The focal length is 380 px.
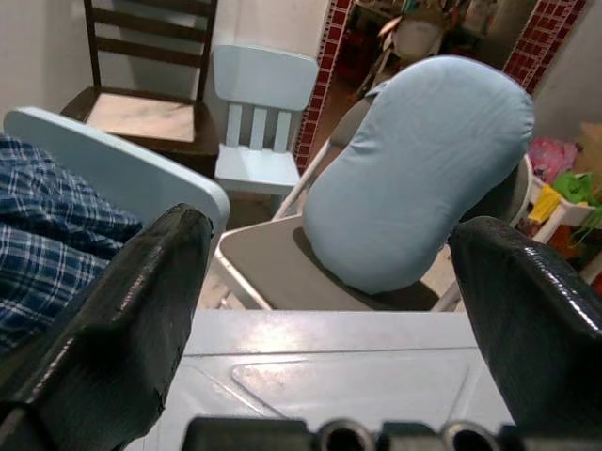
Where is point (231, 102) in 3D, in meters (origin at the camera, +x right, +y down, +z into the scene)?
(-0.249, -0.426, 1.358)

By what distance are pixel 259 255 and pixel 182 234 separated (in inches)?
27.90

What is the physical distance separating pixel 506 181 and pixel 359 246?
282 millimetres

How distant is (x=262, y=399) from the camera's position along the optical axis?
17.1 cm

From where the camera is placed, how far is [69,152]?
0.534 meters

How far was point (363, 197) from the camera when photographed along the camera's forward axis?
749 mm

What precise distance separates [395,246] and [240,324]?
542mm

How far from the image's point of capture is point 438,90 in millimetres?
709

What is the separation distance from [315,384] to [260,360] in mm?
29

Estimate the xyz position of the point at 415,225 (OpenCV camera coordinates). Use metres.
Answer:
(0.203, 0.004, 0.688)

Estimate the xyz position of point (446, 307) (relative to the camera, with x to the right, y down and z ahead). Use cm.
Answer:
(27.7, 16.3, 73.4)

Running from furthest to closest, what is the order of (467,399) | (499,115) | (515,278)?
(499,115) → (467,399) → (515,278)

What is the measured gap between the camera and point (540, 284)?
6.9 cm

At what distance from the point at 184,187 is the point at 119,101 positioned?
830mm

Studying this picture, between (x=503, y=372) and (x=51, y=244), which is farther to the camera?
(x=51, y=244)

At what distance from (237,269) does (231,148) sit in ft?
2.494

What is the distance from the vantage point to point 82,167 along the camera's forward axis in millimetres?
535

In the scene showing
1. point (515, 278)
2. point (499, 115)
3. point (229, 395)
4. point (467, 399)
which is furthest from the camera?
point (499, 115)

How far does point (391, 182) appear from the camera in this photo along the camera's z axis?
723 millimetres

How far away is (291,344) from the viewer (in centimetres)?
19.8

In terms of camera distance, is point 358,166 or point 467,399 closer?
point 467,399

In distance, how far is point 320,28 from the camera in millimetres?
1320

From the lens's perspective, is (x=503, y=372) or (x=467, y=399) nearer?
(x=503, y=372)
